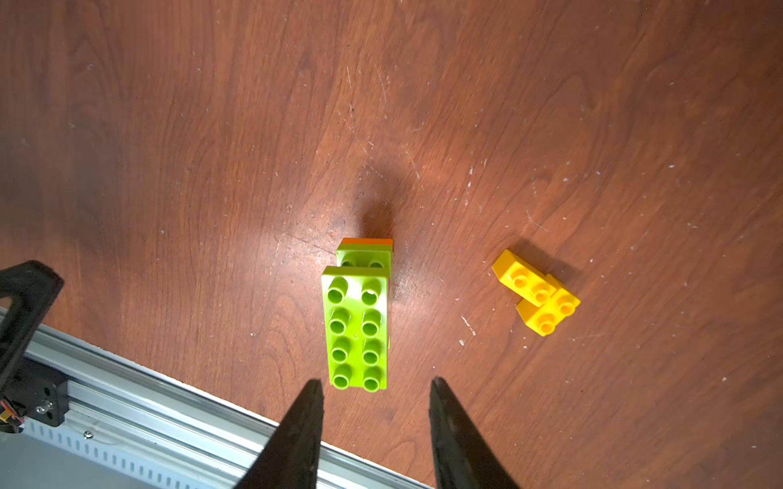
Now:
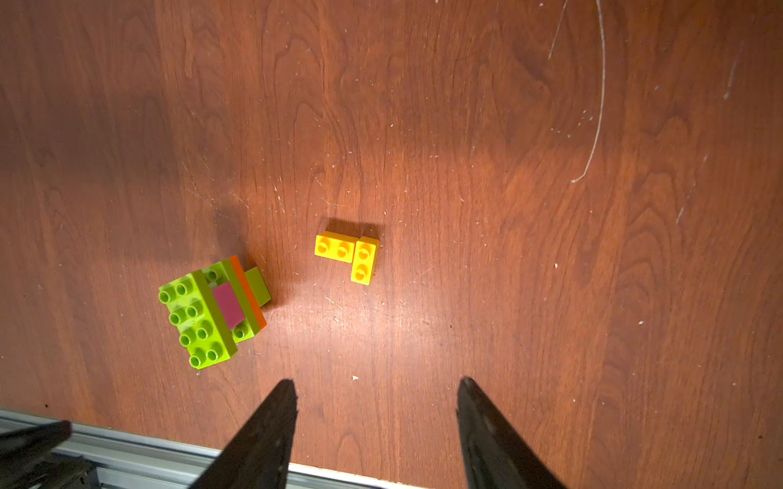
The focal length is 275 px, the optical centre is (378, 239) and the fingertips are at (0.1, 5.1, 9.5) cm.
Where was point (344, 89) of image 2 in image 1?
[646, 87]
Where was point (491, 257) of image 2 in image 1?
[670, 349]
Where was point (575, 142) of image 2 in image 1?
out of view
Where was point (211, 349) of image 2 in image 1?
[373, 376]
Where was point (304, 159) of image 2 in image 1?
[533, 151]
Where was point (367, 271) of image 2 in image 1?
[554, 324]
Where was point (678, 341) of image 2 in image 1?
out of view
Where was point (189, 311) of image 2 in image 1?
[365, 327]
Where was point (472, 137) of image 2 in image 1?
[749, 225]
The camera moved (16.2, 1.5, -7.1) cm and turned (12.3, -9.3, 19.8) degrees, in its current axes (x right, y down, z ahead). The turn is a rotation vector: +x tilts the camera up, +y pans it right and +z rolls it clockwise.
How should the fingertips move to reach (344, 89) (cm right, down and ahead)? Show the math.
Match in image 1: (646, 87)
Lens distortion: small
Corrected for the turn = (646, 87) rotated by (-12.3, 9.3, -19.8) degrees = (638, 50)
Shift in x = 638 - 344 = 294 px
Pixels from centre = 638 - 378 = 260 px
Depth = (focal length × move right - pixels from centre × move ahead) / shift = (275 × 16.2 - 260 × (-7.1)) / 294 = (4455 - (-1846)) / 294 = 6301 / 294 = 21.4 cm
Right of the camera ≈ -2.6 cm
Down from the camera ≈ -10.9 cm
Offset = (right, down, depth) - fingertips = (-2.6, -10.9, 21.4) - (0.1, 5.1, 9.5) = (-2.7, -16.0, 11.9) cm
Between the fingers? no
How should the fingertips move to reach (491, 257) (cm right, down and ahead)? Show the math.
Match in image 1: (670, 349)
Lens distortion: small
Corrected for the turn = (670, 349) rotated by (-12.3, 9.3, -19.8) degrees = (862, 304)
Shift in x = 862 - 491 = 371 px
Pixels from centre = 862 - 378 = 484 px
Depth = (focal length × move right - pixels from centre × move ahead) / shift = (275 × 16.2 - 484 × (-7.1)) / 371 = (4455 - (-3436.4)) / 371 = 7891.4 / 371 = 21.3 cm
Right of the camera = (x - centre x) × depth / focal length = (491 - 378) × 21.3 / 275 = 8.8 cm
Down from the camera = (y - centre y) × depth / focal length = (257 - 239) × 21.3 / 275 = 1.4 cm
Offset = (right, down, depth) - fingertips = (8.8, 1.4, 21.3) - (0.1, 5.1, 9.5) = (8.7, -3.7, 11.8) cm
Between the fingers? no
